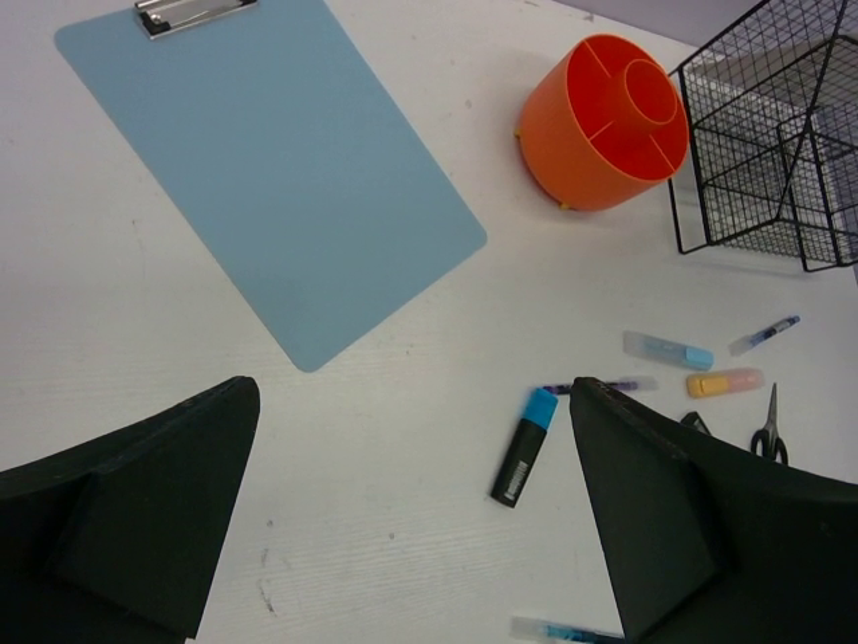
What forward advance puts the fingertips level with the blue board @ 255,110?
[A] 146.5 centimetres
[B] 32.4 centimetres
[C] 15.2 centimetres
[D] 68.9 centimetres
B

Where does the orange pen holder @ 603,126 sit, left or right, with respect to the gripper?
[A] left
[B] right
B

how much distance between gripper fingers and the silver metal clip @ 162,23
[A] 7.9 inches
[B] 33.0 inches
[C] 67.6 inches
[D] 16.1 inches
D

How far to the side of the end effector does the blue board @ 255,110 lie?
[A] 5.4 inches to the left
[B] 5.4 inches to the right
A

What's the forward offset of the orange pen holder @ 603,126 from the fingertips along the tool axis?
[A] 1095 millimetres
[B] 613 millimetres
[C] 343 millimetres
C

